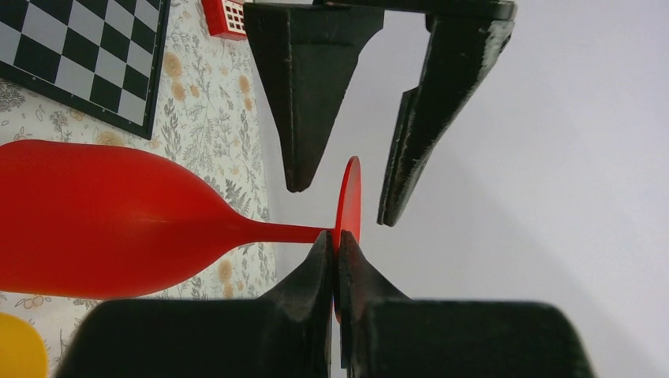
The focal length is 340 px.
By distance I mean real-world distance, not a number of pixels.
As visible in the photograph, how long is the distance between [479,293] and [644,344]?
0.289m

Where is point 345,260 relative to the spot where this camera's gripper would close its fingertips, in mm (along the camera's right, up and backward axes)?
(3, -2, 47)

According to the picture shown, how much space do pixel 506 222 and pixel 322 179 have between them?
15.09 inches

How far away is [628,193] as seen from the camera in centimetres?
59.2

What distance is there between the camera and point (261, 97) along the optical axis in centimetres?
79.3

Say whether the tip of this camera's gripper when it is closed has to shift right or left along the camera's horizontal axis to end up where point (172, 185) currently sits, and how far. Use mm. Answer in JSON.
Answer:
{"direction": "left", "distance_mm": 73}

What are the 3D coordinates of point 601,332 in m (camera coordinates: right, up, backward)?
(0.491, -0.261, -0.627)

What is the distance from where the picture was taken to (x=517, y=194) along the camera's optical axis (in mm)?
643

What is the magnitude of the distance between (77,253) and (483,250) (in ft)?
2.195

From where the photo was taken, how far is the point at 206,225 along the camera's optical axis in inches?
6.04

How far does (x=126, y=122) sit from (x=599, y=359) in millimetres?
884

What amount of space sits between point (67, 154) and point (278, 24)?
11.3 centimetres

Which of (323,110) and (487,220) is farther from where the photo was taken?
(487,220)

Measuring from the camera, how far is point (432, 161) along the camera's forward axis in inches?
26.88

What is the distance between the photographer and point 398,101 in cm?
69.0

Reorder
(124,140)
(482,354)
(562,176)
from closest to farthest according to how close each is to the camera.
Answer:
(482,354) < (124,140) < (562,176)

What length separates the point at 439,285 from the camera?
70.4 centimetres

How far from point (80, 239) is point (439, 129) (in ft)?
0.488

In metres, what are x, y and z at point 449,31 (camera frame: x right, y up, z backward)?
(0.034, 0.049, -0.103)

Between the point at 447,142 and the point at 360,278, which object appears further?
the point at 447,142

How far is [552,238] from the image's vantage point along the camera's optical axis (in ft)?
2.079

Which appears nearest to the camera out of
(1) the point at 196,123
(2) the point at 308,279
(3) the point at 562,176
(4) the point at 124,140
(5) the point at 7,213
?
(2) the point at 308,279

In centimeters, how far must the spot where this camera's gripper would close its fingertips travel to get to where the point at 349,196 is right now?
1.8

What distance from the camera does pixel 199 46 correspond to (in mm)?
602

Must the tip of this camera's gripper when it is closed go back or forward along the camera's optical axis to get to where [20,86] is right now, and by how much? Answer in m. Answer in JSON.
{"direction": "forward", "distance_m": 0.177}

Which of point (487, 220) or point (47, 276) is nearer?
point (47, 276)

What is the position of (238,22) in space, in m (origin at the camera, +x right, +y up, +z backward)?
(-0.194, 0.335, -0.665)
